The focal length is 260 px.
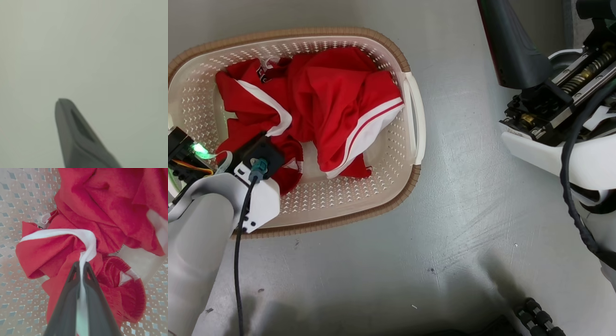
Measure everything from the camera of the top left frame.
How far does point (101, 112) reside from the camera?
0.373 metres

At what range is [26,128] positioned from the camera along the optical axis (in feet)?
1.355

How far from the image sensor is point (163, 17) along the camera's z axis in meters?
0.317

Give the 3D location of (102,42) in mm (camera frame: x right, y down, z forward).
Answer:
(20, -49, 339)

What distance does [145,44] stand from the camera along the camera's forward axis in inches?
13.01

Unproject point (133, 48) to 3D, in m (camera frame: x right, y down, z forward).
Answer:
(0.053, -0.040, 0.334)

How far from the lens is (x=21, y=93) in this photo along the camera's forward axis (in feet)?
1.286

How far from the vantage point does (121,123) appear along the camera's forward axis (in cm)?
37.4

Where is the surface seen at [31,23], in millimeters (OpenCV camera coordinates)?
(-67, -81, 349)

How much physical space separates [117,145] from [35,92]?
0.132 metres

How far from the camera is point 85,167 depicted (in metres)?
0.083

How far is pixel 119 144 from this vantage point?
0.386 meters

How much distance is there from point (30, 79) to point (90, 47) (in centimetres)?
9.6

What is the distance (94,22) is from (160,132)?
15.6 cm

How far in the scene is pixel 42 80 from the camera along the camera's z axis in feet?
1.231
